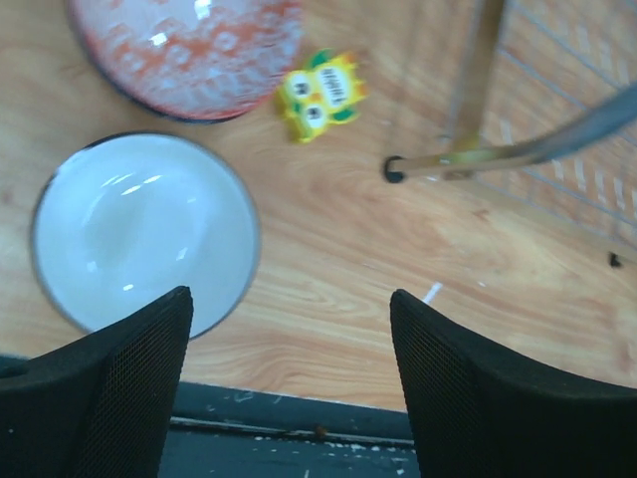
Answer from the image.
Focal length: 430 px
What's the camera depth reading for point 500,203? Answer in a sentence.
The image puts point 500,203 at a depth of 44.6 cm.

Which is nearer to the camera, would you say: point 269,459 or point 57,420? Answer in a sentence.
Of point 269,459 and point 57,420, nearest the camera position is point 57,420.

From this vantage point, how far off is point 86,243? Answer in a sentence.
The camera's distance to point 86,243 comes out to 22.7 cm.

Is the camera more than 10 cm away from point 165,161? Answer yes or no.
yes

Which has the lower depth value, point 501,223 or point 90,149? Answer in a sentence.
Checking point 501,223 against point 90,149, the one with less depth is point 90,149.

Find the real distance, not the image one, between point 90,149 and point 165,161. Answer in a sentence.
The 3D distance between point 90,149 and point 165,161 comes to 4.1 cm.

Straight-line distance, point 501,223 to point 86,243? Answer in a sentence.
The real-world distance between point 501,223 and point 86,243 is approximately 38.5 cm.

